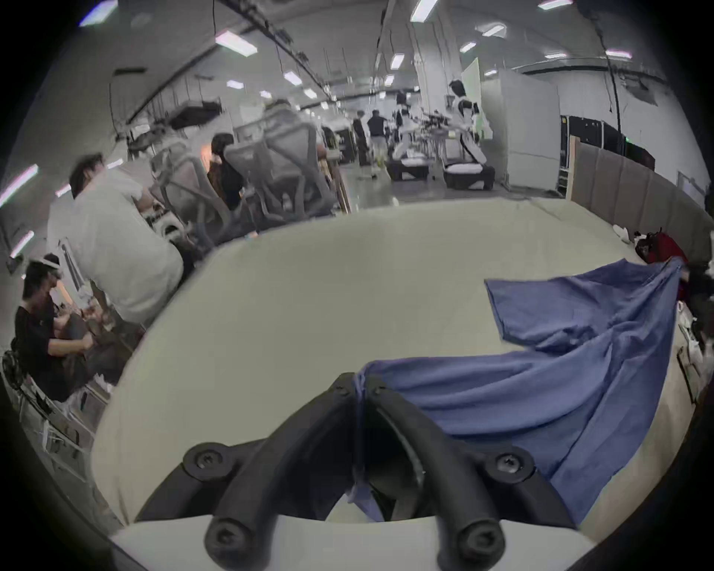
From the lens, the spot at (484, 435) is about 0.17 m away.
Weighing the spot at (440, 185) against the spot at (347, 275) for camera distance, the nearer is the spot at (347, 275).
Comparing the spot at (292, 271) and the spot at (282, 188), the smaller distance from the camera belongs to the spot at (292, 271).
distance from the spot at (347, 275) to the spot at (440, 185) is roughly 3.06 m
